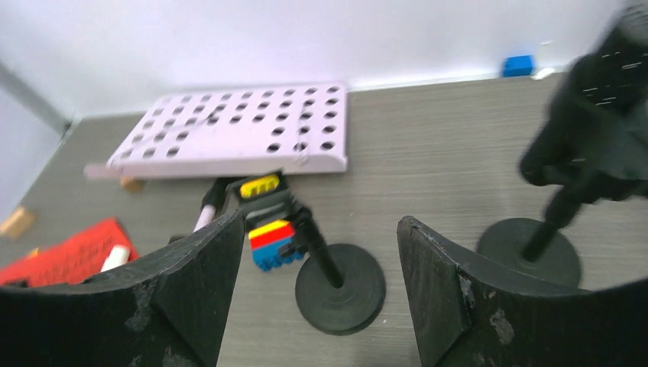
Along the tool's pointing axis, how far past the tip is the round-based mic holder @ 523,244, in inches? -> The forward offset of the round-based mic holder @ 523,244 from the gripper's fingertips along the gripper's axis is 4.2 inches.
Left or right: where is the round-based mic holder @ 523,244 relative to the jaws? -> To grasp the round-based mic holder @ 523,244, the jaws have to slide right.
